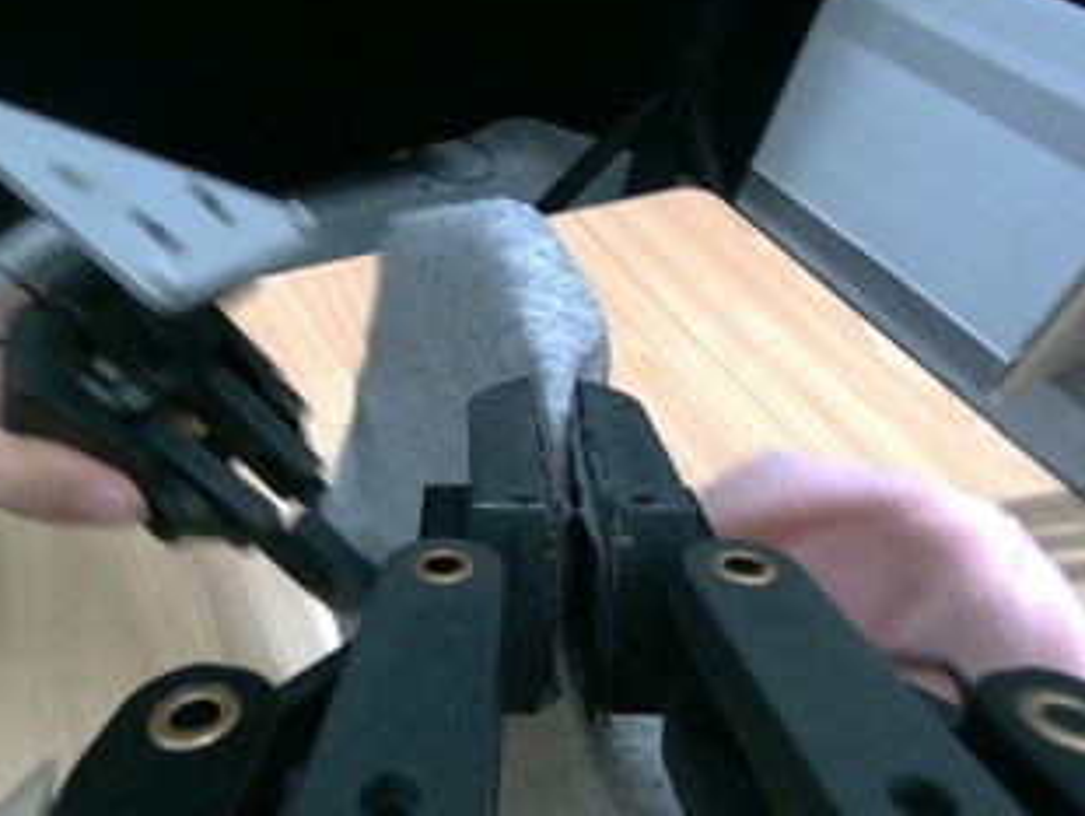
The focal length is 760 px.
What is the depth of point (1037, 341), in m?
1.316
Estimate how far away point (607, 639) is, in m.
0.079
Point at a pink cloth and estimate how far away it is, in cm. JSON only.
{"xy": [925, 562], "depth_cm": 18.0}
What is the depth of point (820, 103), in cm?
155.0
